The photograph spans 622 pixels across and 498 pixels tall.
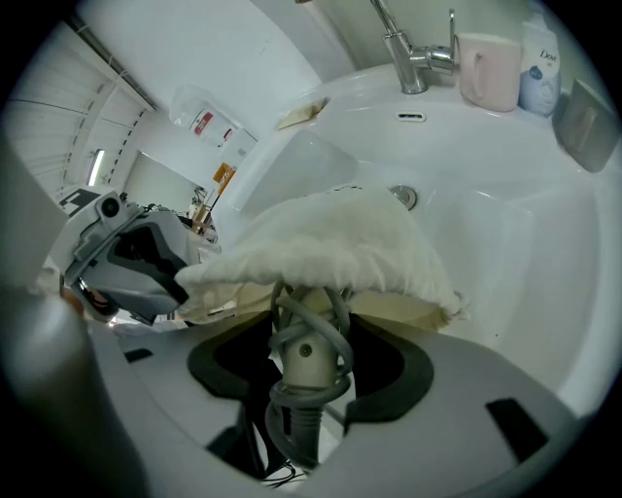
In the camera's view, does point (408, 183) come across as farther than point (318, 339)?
Yes

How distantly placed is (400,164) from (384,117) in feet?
0.344

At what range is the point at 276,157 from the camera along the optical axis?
14.34 inches

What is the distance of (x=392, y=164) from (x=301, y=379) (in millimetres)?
381

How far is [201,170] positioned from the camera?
104.30 inches

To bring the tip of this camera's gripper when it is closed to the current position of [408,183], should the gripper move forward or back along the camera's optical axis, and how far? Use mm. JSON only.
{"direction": "forward", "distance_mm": 152}

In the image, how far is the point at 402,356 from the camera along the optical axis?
4.0 cm

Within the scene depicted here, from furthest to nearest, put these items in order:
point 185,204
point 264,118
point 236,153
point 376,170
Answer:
1. point 185,204
2. point 236,153
3. point 264,118
4. point 376,170

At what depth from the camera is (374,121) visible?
22.2 cm

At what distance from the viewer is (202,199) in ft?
10.286

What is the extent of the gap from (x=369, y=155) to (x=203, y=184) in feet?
12.756

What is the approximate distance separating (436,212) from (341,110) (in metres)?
0.288

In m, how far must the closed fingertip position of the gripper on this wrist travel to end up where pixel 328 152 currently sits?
0.418

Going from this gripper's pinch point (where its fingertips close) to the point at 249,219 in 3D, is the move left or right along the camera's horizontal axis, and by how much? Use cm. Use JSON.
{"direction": "left", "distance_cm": 15.8}

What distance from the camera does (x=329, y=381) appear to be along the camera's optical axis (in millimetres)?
60

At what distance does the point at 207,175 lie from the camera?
2.763 m

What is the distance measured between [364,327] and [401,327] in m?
0.018

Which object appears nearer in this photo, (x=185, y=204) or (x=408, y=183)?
(x=408, y=183)

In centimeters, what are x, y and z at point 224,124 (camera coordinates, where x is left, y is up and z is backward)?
(67.5, 95.6, -85.3)

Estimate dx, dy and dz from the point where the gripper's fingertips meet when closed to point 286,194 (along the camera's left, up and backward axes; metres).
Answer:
(0.064, 0.200, -0.293)

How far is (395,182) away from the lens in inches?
10.91

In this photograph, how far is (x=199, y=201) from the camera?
310.9cm

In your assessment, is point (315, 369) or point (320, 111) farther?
point (320, 111)

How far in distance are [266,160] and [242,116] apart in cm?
77.0

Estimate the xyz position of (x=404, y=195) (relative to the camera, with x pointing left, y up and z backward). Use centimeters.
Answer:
(-18.9, 10.3, -25.8)

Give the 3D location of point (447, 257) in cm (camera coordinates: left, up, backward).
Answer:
(-21.7, -1.8, -18.3)

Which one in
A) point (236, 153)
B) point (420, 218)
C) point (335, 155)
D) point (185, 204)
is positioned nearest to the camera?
point (420, 218)
